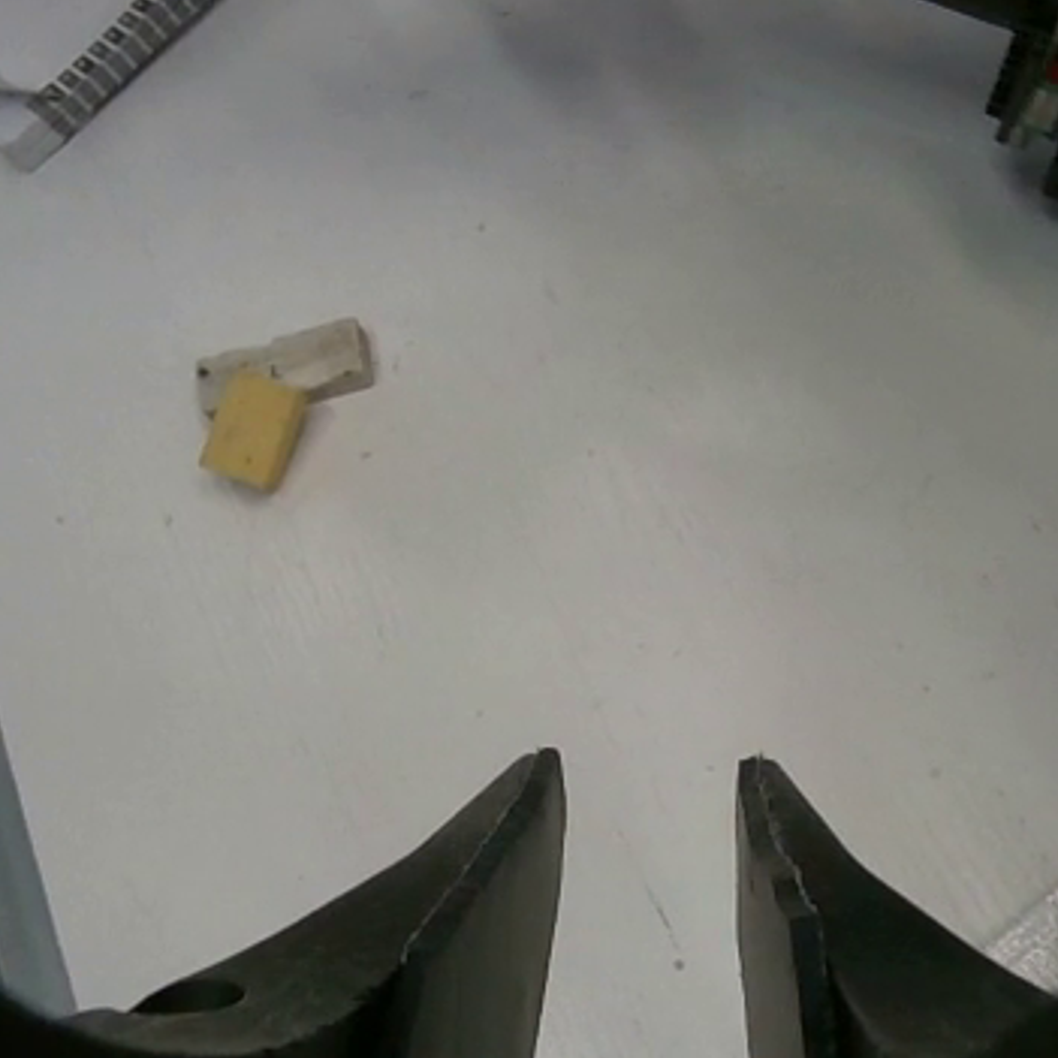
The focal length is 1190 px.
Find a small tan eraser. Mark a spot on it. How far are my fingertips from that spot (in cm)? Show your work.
Where the fingertips would meet: pixel (647, 788), depth ≈ 14.9 cm
Small tan eraser: pixel (257, 420), depth ≈ 35.7 cm
Ahead = object depth - fingertip depth = 35.7 - 14.9 = 20.8 cm
Right of the fingertips ≈ -12.7 cm
Down from the fingertips ≈ -8.8 cm
Distance = sqrt(ahead^2 + right^2 + down^2) = sqrt(20.8^2 + (-12.7)^2 + (-8.8)^2) = 25.9 cm
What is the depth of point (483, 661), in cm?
34.1
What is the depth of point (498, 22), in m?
0.423
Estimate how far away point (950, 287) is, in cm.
36.2
